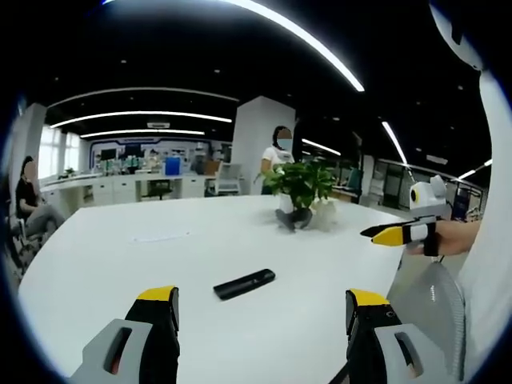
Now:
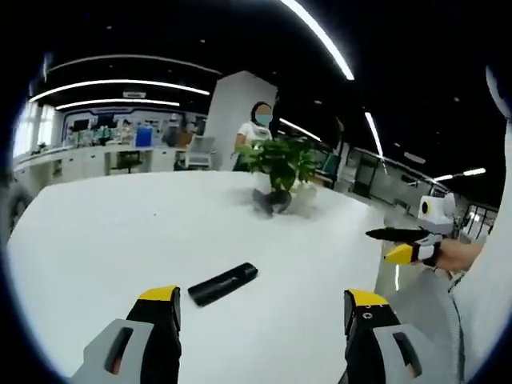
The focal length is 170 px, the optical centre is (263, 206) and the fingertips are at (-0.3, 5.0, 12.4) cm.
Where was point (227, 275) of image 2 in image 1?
[248, 278]
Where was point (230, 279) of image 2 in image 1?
[251, 281]
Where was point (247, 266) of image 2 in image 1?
[266, 271]
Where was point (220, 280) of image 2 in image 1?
[242, 281]
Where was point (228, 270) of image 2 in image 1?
[249, 274]
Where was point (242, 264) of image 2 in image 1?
[262, 270]
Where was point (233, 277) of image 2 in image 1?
[253, 279]
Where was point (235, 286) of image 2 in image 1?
[254, 286]
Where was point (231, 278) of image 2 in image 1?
[252, 279]
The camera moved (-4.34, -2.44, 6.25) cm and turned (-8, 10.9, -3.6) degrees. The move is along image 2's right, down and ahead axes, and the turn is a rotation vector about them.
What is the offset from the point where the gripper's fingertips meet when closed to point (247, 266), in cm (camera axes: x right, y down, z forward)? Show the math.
Same point in image 1: (266, 271)
Lens distortion: too large to triangulate
Depth by eye ≈ 34.9 cm
Right of the camera ≈ -3.5 cm
Down from the camera ≈ 12.9 cm
Offset = (right, down, depth) − fingertips = (-3.5, 12.9, 34.9) − (-0.3, 5.0, 12.4) = (-3.2, 7.9, 22.5) cm
Would closing now pinch that exact spot? no
